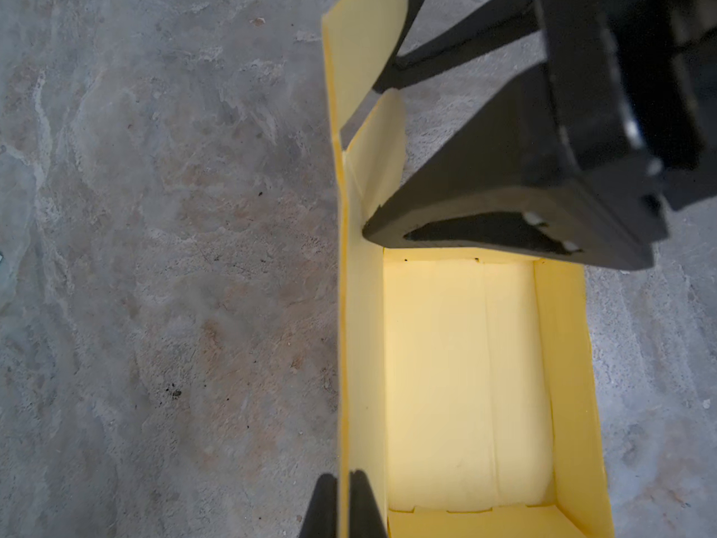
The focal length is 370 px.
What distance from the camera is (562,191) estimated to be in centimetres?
6.8

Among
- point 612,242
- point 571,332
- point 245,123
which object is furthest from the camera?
point 245,123

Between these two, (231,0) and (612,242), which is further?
(231,0)

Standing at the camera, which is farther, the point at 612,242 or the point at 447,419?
the point at 447,419

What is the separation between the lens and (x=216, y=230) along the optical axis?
0.262 metres

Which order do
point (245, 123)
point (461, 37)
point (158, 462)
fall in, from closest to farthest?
1. point (461, 37)
2. point (158, 462)
3. point (245, 123)

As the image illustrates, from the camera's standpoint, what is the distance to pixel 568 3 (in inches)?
2.49

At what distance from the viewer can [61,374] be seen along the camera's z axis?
0.823ft

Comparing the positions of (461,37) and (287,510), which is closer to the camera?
(461,37)

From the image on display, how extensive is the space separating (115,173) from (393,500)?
28.8 cm

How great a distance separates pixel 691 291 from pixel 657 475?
10.4cm

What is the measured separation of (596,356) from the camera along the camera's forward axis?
0.768ft

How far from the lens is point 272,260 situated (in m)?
0.256

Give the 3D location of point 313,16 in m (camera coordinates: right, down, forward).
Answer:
(-0.036, -0.180, 0.288)

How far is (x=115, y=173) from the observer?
0.902ft

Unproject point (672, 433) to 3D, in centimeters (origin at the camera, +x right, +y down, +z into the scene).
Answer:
(18.2, 9.0, 22.4)

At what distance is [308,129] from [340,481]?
0.780 feet

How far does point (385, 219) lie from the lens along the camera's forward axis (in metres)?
0.118

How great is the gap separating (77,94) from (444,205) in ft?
1.092

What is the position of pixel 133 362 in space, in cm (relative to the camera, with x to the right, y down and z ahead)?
(-15.6, 6.0, 25.0)

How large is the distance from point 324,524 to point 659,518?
244 millimetres

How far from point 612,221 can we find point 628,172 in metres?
0.021

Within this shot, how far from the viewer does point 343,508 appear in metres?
0.076
